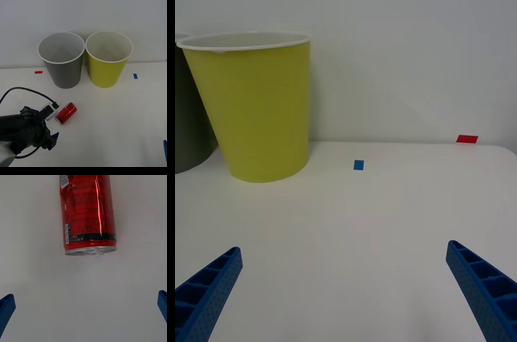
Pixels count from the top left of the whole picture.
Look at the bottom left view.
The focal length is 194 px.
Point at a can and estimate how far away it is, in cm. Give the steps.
Position in the image: (87, 202)
Opposite edges: (61, 200), (111, 197)
Apparent size = √((111 - 61)² + (200 - 197)²) = 50 px
True size ≈ 5.0 cm
Distance from the camera = focal length · true size / apparent size = 194 · 5.0 / 50 = 19.4 cm
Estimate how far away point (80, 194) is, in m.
0.179
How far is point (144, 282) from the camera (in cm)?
20.3
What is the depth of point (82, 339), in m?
0.207
